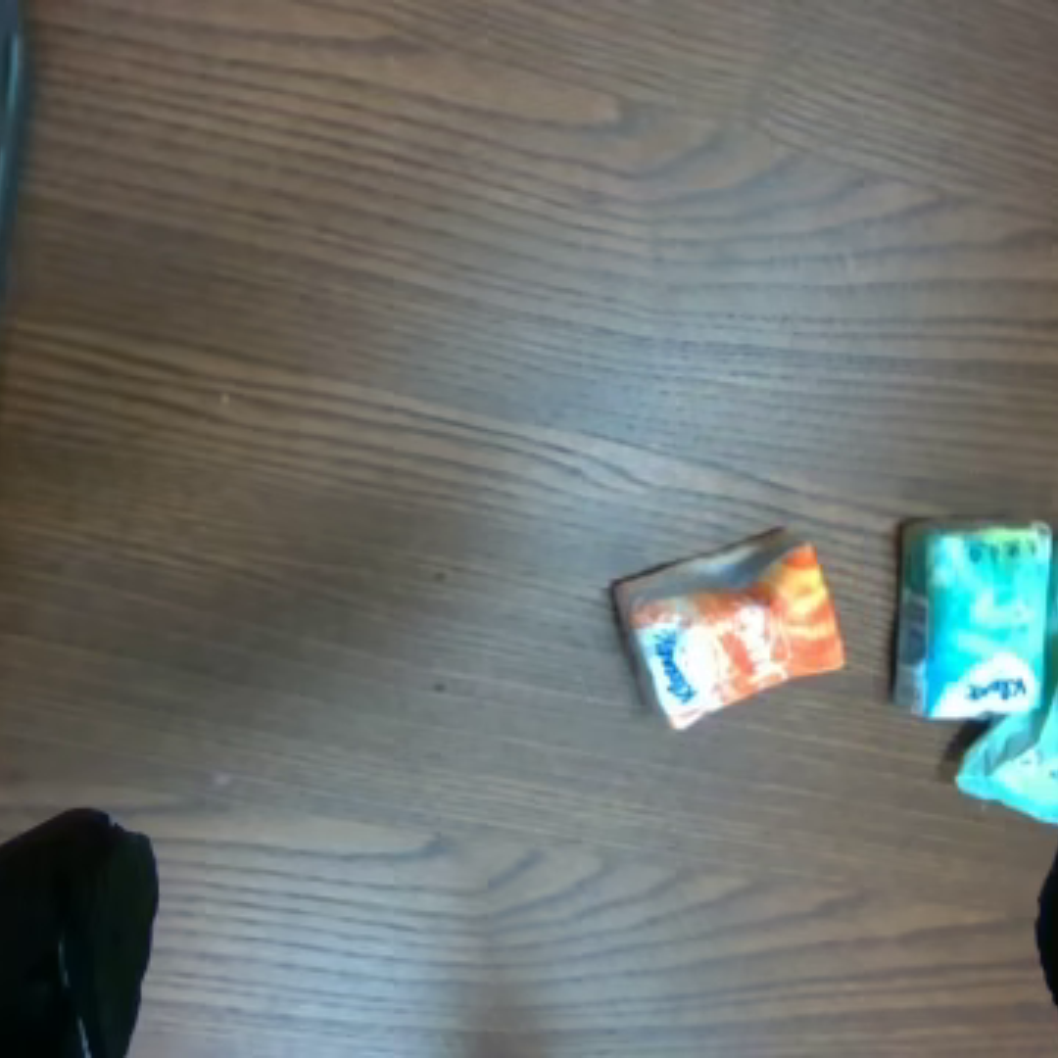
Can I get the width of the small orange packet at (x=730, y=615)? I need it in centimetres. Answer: about 7.3 centimeters
